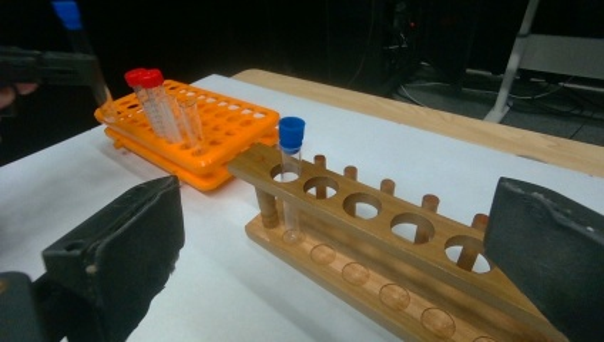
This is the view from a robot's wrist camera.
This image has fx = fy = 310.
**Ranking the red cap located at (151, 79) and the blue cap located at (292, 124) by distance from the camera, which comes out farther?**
The red cap

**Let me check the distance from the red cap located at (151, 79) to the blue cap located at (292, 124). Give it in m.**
0.175 metres

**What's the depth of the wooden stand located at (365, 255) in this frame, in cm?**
23.7 centimetres

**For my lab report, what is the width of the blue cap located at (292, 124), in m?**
0.014 metres

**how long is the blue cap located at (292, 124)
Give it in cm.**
2.2 centimetres

